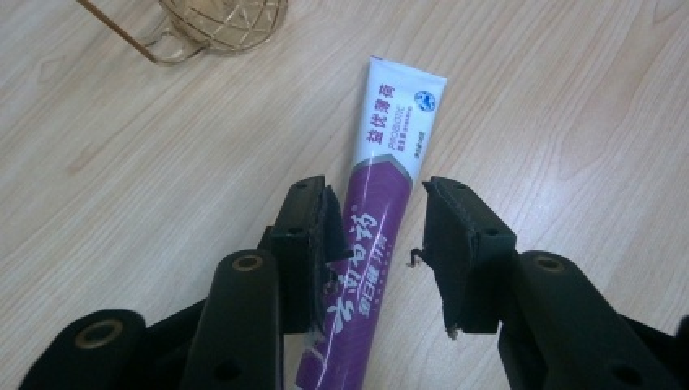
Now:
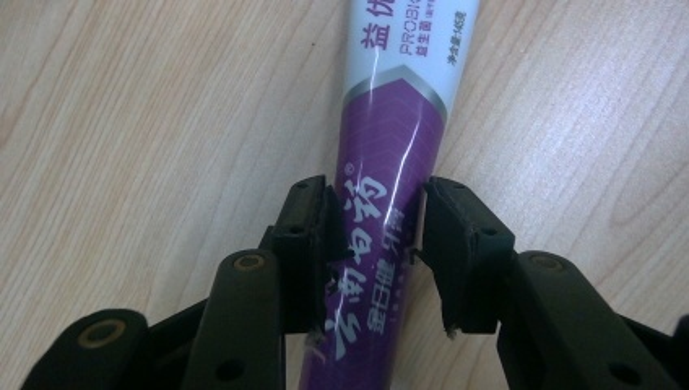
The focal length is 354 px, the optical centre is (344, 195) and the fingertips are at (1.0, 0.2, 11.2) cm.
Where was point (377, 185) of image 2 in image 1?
[371, 218]
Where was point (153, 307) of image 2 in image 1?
[172, 310]
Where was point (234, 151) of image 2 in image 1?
[266, 197]
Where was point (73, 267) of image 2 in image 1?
[109, 272]
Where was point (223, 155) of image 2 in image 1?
[257, 198]
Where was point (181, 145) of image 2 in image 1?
[226, 188]
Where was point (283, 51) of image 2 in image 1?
[310, 138]
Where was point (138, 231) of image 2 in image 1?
[177, 246]
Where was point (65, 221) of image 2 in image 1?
[113, 234]
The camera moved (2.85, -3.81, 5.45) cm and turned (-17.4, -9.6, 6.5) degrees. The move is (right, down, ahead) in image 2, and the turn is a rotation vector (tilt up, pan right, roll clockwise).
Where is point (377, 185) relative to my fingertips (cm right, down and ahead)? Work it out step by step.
In image 1: (371, 218)
Lens distortion: small
With the camera's turn undone = (371, 218) rotated by (17.4, 9.6, -6.5) degrees = (430, 101)
Shift in y = 101 - 185 = -84 px
Pixels from centre = 101 - 195 = -94 px
Depth = (focal length * move down - pixels from centre * move ahead) / shift = (354 * (-3.81) - (-94) * 5.45) / (-84) = (-1348.74 - (-512.3)) / (-84) = -836.44 / (-84) = 10.0 cm
Right of the camera = (x - centre x) * depth / focal length = (377 - 344) * 10.0 / 354 = 0.9 cm
Down from the camera = (y - centre y) * depth / focal length = (185 - 195) * 10.0 / 354 = -0.3 cm
Offset = (right, down, depth) - fingertips = (0.9, -0.3, 10.0) - (1.0, 0.2, 11.2) = (-0.1, -0.5, -1.2) cm
Is that point where the fingertips would close? yes
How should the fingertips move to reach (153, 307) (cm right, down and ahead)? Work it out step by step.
In image 1: (172, 310)
Lens distortion: small
With the camera's turn undone = (172, 310) rotated by (17.4, 9.6, -6.5) degrees = (254, 209)
Shift in x = 254 - 153 = 101 px
Pixels from centre = 254 - 344 = -90 px
Depth = (focal length * move right - pixels from centre * move ahead) / shift = (354 * 2.85 - (-90) * 5.45) / 101 = (1008.9 - (-490.5)) / 101 = 1499.4 / 101 = 14.8 cm
Right of the camera = (x - centre x) * depth / focal length = (153 - 344) * 14.8 / 354 = -8.0 cm
Down from the camera = (y - centre y) * depth / focal length = (307 - 195) * 14.8 / 354 = 4.7 cm
Offset = (right, down, depth) - fingertips = (-8.0, 4.7, 14.8) - (1.0, 0.2, 11.2) = (-9.0, 4.5, 3.6) cm
Is that point where the fingertips would close? no
